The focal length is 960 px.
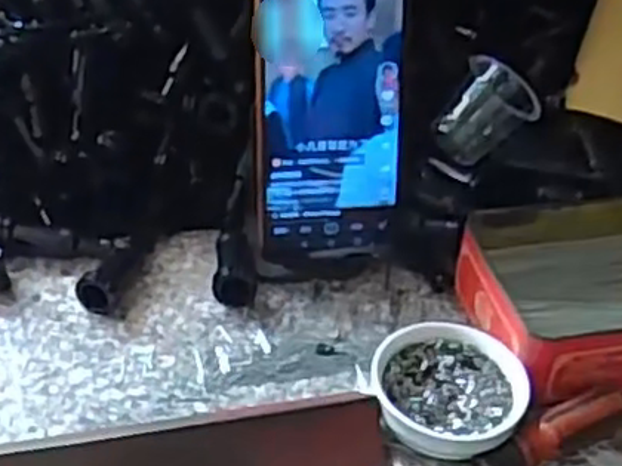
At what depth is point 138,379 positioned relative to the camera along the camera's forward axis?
1.587 ft

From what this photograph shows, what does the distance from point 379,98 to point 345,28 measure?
0.041m

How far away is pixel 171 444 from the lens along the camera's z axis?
0.444m

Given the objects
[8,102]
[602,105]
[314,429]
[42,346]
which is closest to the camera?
[314,429]

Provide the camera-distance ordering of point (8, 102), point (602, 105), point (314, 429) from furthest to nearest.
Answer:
point (602, 105) → point (8, 102) → point (314, 429)

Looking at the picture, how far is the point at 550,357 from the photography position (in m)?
0.469

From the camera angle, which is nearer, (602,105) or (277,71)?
(277,71)

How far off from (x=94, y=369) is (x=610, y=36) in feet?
1.409

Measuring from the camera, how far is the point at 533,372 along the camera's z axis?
46.8 centimetres

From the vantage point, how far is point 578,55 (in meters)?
0.699

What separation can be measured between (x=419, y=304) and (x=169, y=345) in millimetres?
143

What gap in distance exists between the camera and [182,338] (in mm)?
508

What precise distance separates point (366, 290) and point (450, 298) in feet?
0.155

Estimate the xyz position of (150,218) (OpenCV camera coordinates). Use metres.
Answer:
(-0.096, -0.009, 0.566)

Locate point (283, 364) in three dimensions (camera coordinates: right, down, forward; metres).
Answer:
(-0.014, 0.069, 0.497)

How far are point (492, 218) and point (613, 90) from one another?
19.2cm

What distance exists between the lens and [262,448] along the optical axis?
0.447m

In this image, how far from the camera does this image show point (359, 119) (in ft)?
1.697

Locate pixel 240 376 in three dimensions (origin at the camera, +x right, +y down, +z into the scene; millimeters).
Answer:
(-36, 74, 489)

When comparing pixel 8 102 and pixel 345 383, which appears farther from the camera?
pixel 8 102

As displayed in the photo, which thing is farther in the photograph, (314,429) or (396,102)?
(396,102)

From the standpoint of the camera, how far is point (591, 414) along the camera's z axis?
0.458m

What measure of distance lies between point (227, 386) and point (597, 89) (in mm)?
351
